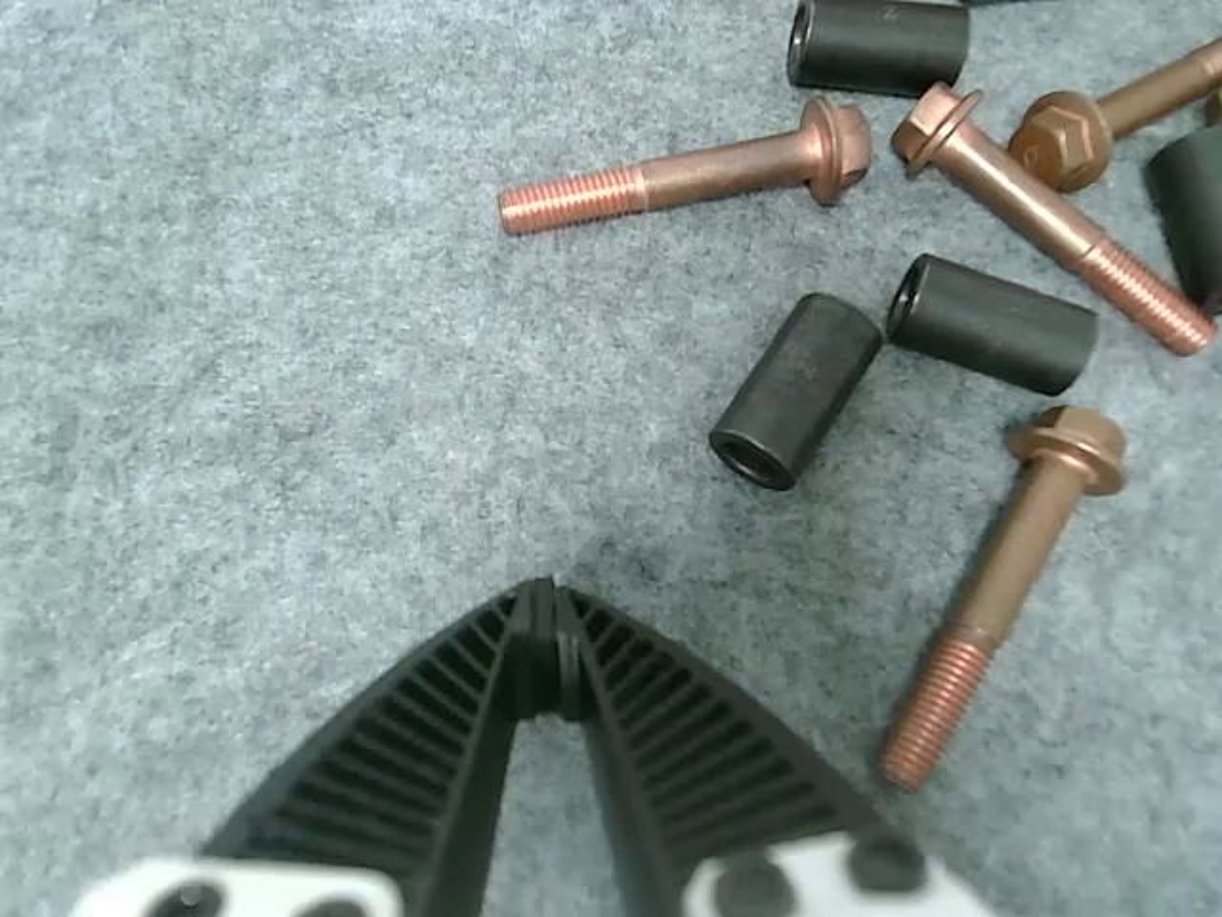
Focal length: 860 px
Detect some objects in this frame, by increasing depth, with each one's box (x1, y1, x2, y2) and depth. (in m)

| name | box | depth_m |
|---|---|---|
| copper flange bolt | [880, 407, 1127, 791] | 0.155 |
| copper flange bolt | [498, 97, 871, 235] | 0.170 |
| copper flange bolt | [1008, 38, 1222, 191] | 0.172 |
| copper flange bolt | [892, 84, 1216, 355] | 0.173 |

